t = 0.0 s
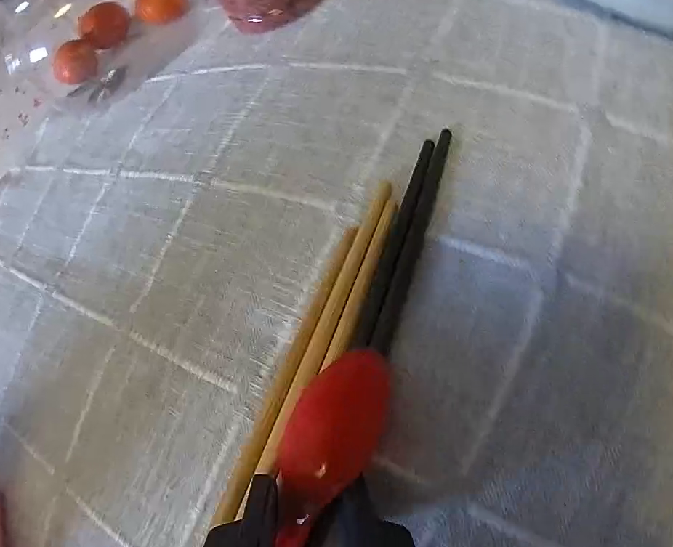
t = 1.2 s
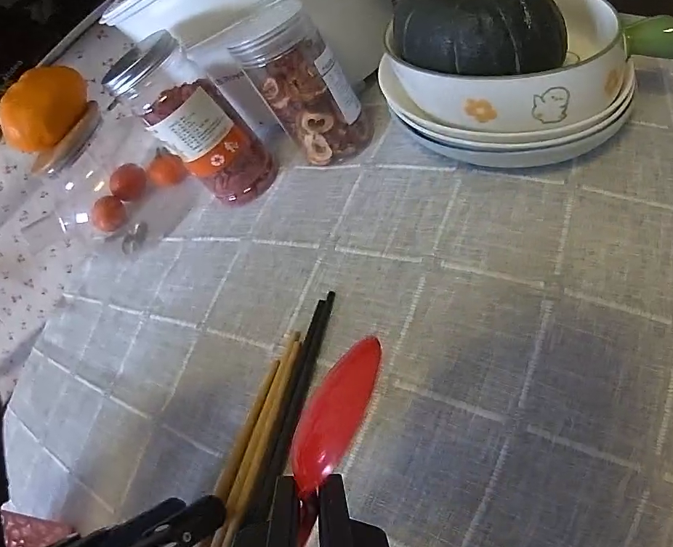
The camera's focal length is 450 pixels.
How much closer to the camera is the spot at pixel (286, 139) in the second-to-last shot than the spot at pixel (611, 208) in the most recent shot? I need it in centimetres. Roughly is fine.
4

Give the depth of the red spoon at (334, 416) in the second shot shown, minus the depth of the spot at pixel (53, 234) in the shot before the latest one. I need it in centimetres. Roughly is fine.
-10

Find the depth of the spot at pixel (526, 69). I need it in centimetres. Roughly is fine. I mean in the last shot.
20

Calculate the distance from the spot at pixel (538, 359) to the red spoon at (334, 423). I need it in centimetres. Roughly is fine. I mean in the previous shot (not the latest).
6

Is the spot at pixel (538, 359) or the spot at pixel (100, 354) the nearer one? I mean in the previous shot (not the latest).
spot at pixel (538, 359)

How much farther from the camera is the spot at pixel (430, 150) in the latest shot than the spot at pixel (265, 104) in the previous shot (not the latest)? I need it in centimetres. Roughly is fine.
11

